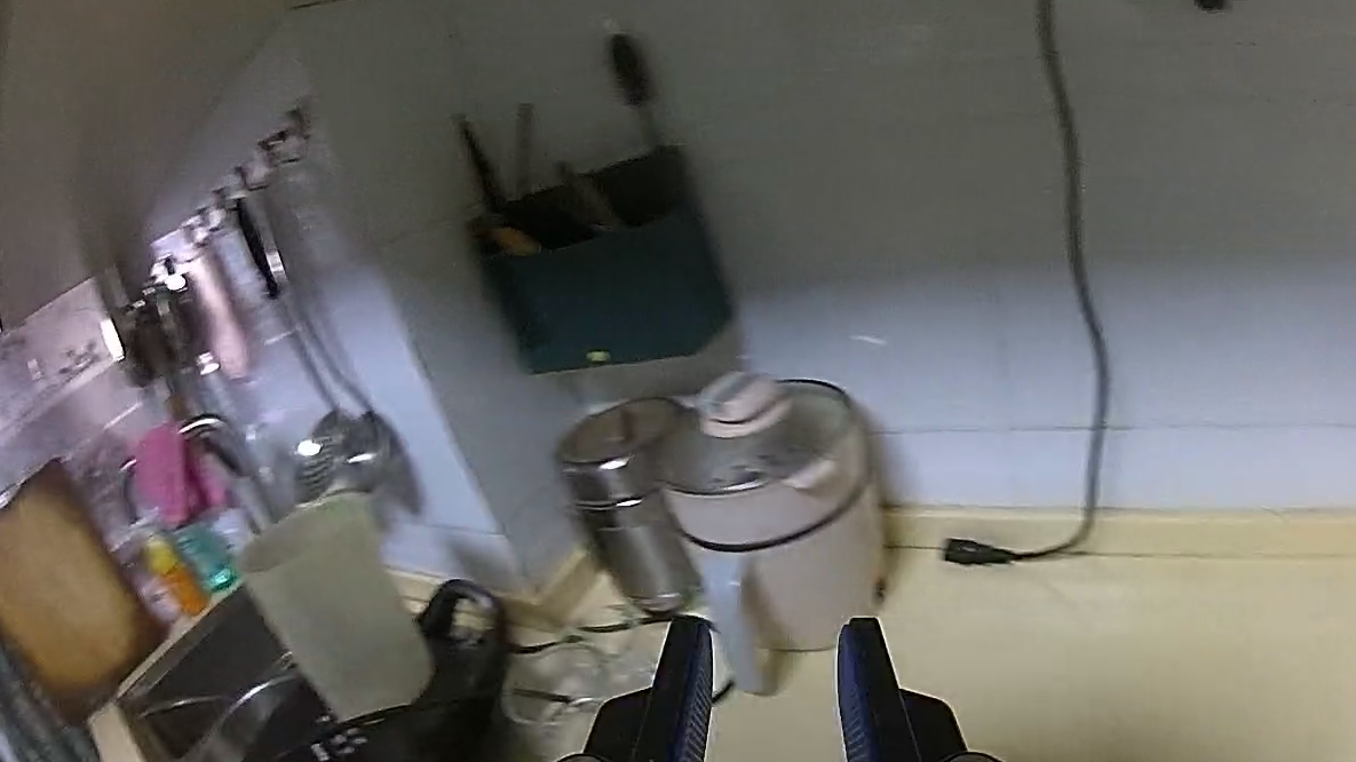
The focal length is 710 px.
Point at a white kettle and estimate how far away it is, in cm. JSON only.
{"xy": [767, 474], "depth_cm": 51.0}
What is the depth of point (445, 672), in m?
0.544
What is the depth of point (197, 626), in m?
0.934
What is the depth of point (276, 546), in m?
0.468
